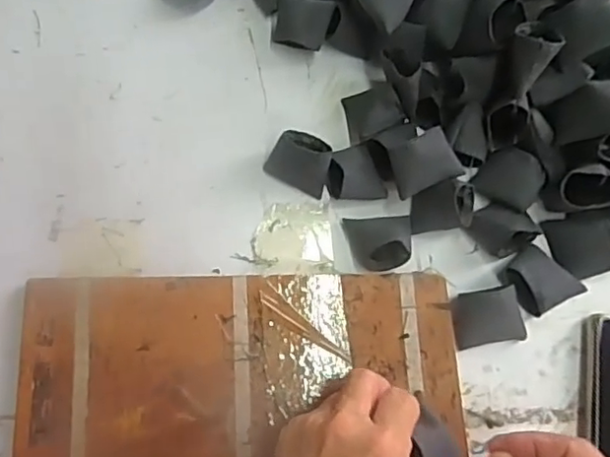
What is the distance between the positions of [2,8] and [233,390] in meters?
0.34

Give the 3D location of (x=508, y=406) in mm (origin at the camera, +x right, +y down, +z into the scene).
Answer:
(127, 113, 395)

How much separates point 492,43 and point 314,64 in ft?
0.41

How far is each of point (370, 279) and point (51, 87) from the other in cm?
27.1

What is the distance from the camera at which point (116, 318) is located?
14.18 inches

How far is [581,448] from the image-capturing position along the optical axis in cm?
28.5

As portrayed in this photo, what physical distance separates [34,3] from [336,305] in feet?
1.08

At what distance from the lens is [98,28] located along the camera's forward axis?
43.7 centimetres

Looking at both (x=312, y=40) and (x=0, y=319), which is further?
(x=312, y=40)

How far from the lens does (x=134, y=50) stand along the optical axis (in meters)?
0.43

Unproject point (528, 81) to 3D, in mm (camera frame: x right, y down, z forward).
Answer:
(138, -93, 394)

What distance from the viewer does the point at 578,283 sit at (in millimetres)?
412

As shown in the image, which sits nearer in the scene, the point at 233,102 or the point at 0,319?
the point at 0,319

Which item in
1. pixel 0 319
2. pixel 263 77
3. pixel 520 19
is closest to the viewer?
pixel 0 319

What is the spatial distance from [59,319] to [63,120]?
14.9 cm

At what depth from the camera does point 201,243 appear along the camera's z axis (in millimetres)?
395

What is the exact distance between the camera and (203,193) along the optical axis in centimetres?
40.6

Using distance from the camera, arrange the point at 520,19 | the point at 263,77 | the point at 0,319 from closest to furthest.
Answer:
the point at 0,319, the point at 520,19, the point at 263,77

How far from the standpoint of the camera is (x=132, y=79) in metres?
0.43

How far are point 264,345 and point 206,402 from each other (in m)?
0.05

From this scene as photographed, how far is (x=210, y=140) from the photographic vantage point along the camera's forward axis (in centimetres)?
42.0

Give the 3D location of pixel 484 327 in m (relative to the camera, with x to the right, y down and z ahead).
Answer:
(0.112, 0.064, 0.395)
